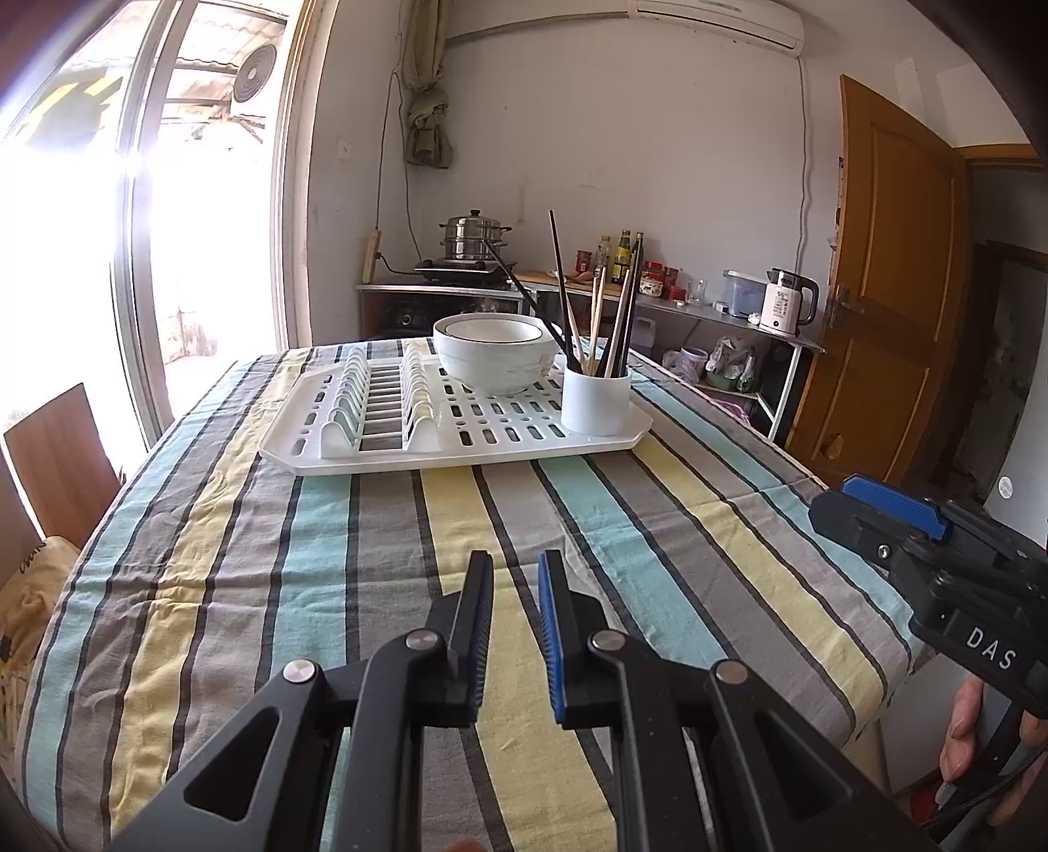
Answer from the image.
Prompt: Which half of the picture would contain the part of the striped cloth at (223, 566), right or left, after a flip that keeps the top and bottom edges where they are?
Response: right

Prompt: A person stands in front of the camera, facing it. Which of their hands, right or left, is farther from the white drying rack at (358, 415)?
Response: left

